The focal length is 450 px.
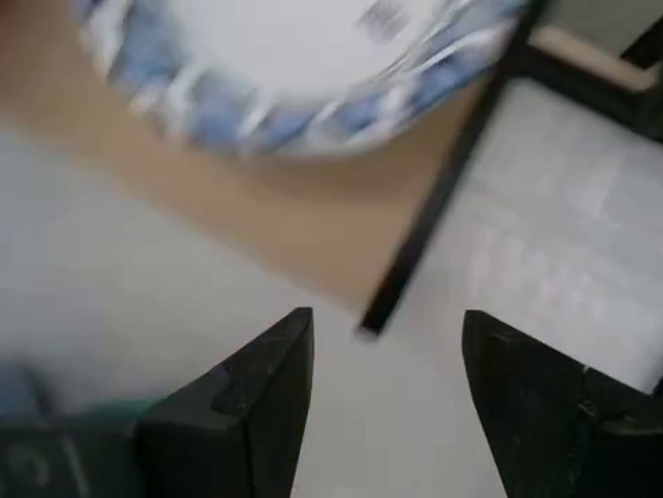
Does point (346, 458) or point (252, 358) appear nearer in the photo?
point (252, 358)

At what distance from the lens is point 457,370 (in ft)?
1.188

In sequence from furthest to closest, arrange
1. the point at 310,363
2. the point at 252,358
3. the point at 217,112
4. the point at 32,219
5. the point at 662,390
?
the point at 32,219
the point at 662,390
the point at 217,112
the point at 310,363
the point at 252,358

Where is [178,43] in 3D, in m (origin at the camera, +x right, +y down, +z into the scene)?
(-0.072, -0.097, 0.213)

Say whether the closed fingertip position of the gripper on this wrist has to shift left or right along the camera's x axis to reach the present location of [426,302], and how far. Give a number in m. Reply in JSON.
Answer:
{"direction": "right", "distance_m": 0.065}

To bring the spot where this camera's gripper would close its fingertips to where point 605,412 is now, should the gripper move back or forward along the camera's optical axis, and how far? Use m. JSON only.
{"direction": "back", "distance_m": 0.051}

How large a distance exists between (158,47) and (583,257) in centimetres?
33.5

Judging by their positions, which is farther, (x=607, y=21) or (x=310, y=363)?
(x=607, y=21)

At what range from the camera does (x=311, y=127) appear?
0.200m

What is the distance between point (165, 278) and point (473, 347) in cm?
35.5

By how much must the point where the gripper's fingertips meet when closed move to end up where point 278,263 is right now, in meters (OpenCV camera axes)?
(-0.043, -0.011, 0.134)

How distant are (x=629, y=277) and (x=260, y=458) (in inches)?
14.85

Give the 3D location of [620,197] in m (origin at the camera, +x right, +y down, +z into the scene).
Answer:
(0.235, -0.042, 0.352)

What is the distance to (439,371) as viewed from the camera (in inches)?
14.33

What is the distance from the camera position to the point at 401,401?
1.203 ft

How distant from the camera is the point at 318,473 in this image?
1.218 ft

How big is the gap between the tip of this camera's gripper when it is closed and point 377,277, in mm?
126

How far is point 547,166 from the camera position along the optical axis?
1.186ft

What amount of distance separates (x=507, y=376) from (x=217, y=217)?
19.8cm

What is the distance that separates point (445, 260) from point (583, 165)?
0.137 metres

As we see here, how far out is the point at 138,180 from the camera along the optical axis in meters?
0.257

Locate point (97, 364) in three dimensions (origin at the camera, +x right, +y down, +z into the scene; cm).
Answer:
(-21.0, 10.4, 40.6)

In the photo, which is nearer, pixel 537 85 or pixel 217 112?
pixel 217 112

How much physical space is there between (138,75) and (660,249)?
15.21 inches

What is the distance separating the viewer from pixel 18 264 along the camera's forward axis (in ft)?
1.392

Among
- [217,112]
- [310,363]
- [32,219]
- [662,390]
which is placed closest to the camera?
[310,363]

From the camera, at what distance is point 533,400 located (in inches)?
2.81
